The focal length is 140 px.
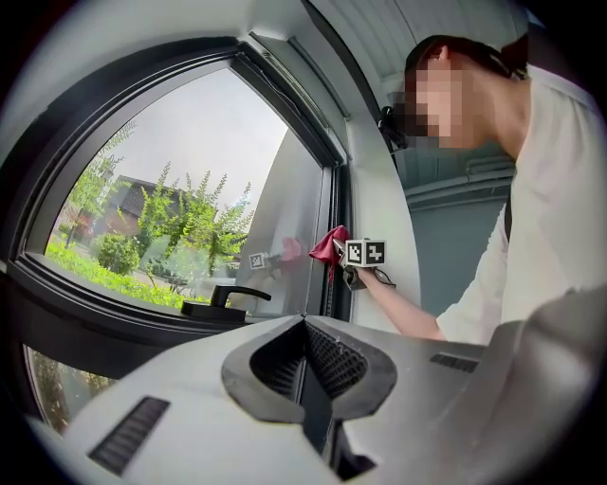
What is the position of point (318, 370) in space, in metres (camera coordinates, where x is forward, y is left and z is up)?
(0.084, -0.012, -0.092)

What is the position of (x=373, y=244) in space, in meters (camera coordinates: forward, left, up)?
(0.314, -0.167, -0.001)

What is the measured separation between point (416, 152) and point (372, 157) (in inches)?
50.65

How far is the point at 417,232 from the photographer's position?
1659 mm

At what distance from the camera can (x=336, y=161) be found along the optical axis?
2.182 feet

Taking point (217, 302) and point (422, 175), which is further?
point (422, 175)

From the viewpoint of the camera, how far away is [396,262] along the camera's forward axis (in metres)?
0.419

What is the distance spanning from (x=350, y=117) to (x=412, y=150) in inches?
35.49

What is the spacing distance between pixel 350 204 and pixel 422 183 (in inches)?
74.46

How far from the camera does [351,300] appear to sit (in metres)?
0.454

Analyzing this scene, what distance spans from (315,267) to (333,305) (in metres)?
0.147

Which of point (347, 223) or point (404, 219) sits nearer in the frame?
point (404, 219)

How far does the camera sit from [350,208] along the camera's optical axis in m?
0.587

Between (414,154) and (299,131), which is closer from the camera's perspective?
(299,131)

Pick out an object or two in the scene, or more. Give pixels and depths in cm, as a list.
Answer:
- cloth (328, 244): 48.4 cm

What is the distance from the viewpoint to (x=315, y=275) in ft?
1.648

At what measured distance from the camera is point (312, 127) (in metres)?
0.512

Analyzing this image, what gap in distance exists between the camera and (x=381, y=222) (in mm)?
502
